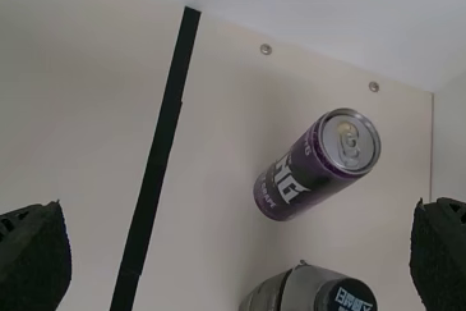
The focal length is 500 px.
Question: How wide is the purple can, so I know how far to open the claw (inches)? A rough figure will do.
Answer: 2 in.

